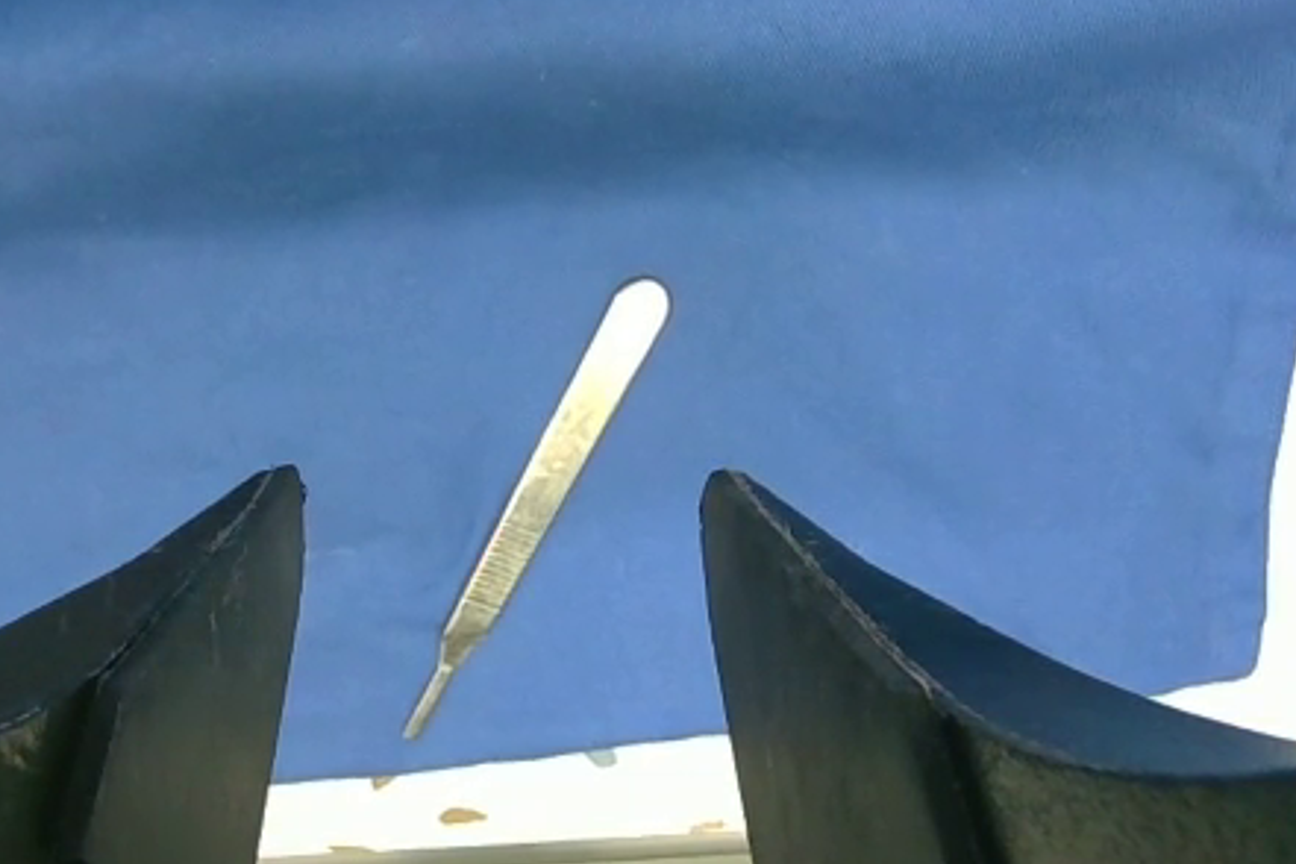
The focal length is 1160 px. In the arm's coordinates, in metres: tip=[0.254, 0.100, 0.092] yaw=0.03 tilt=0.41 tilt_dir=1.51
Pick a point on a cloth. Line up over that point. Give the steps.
Cloth: pixel (130, 74)
Spot straight below the gripper: (488, 270)
Error right in the image ≈ -0.056 m
Error up in the image ≈ 0.042 m
Image right, in the arm's axes = (cos(yaw), sin(yaw)) = (cos(0.03), sin(0.03)) = (1.000, 0.030)
Image up, in the arm's axes = (-sin(yaw), cos(yaw)) = (-0.030, 1.000)
Move = error right × image right + error up × image up = -0.056 × (1.000, 0.030) + 0.042 × (-0.030, 1.000) = (-0.057, 0.040) m
Goal = tip + move = (0.254, 0.100) + (-0.057, 0.040) = (0.197, 0.140) m
Distance to move = √((-0.057)² + 0.040²) = 0.070 m
Lined up before the move (within 0.02 m)? 0.070 ≥ 0.02, so no
